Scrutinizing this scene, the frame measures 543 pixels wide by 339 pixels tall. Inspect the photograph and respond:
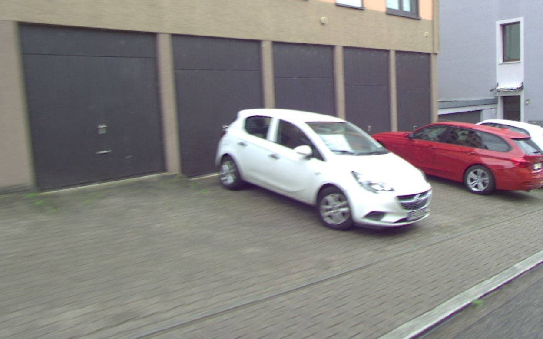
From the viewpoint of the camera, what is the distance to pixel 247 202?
7048mm

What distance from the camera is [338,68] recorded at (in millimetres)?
11392

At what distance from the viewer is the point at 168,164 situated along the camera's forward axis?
8.65m

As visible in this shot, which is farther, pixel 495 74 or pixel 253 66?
pixel 495 74

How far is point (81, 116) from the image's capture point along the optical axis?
25.2 feet

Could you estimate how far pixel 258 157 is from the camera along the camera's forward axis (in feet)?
23.6

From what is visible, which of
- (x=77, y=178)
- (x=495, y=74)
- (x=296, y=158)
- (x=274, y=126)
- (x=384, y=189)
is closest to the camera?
(x=384, y=189)

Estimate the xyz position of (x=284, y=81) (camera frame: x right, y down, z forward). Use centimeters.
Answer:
(32, -205, 1033)

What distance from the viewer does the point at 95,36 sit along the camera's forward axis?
7.66 metres

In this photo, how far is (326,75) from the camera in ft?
37.0

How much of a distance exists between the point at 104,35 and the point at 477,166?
788cm

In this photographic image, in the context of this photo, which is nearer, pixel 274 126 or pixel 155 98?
pixel 274 126

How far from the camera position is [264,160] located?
7116 mm

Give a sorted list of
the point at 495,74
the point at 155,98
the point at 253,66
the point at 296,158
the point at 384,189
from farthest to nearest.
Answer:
the point at 495,74, the point at 253,66, the point at 155,98, the point at 296,158, the point at 384,189

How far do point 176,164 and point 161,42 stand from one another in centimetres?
227

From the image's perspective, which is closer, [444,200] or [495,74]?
[444,200]

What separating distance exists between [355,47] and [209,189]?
643 centimetres

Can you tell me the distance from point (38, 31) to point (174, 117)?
8.48 feet

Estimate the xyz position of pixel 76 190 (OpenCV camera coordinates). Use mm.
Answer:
(-3176, 313, 7515)

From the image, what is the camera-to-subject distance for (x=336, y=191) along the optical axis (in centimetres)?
598

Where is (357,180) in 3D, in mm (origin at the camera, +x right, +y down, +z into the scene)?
(1171, 147, 5796)

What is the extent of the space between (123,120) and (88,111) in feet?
1.92

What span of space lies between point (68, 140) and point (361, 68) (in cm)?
781
